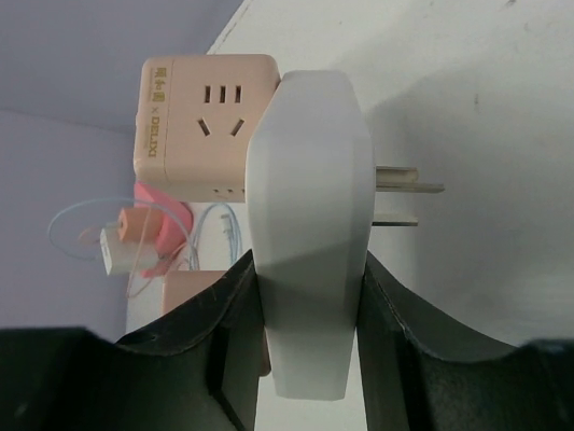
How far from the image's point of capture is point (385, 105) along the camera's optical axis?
9.11 inches

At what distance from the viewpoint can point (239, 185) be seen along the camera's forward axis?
16.6 centimetres

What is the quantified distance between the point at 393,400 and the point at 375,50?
216 millimetres

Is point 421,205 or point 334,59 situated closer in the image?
point 421,205

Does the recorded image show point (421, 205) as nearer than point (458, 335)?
No

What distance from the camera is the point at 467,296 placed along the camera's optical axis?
0.175m

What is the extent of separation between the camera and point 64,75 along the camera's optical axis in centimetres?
68.0

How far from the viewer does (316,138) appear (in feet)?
0.334

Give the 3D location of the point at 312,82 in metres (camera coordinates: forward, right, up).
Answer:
(0.158, 0.010, 0.050)

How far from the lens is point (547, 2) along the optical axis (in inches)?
6.06

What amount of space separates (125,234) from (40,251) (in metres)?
0.413

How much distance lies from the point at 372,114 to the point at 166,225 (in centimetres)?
33.2

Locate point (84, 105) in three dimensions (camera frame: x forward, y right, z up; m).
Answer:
(0.783, -0.366, 0.200)

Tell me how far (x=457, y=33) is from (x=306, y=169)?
14.0cm

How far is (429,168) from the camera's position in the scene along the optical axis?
0.200m

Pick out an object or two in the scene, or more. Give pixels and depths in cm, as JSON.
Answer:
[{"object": "plug", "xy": [308, 202], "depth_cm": 10.1}]

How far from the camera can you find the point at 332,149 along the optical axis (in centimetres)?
10.0

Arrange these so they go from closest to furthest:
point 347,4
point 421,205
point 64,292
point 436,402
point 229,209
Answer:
point 436,402
point 421,205
point 347,4
point 229,209
point 64,292
